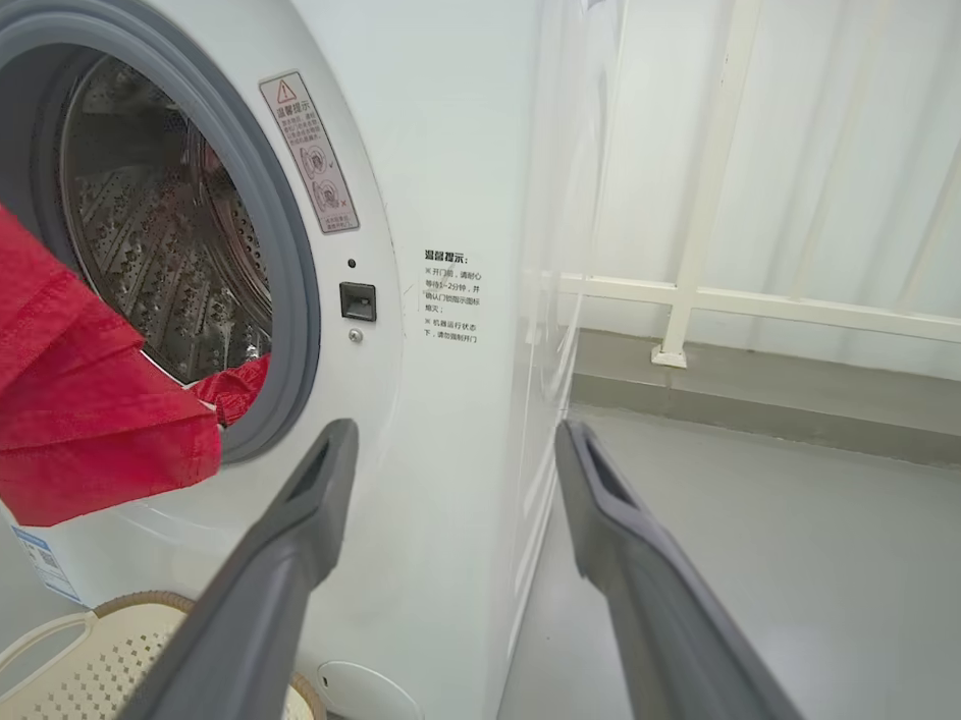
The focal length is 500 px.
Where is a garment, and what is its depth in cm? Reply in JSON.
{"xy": [36, 390], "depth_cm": 22.0}
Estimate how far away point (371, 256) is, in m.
0.269
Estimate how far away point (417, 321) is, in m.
0.257
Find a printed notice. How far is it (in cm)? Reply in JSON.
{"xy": [284, 92], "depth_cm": 24.8}
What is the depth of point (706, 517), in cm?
73.1
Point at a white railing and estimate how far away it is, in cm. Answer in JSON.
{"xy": [688, 295], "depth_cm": 91.8}
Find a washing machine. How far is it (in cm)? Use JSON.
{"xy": [299, 158], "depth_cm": 26.1}
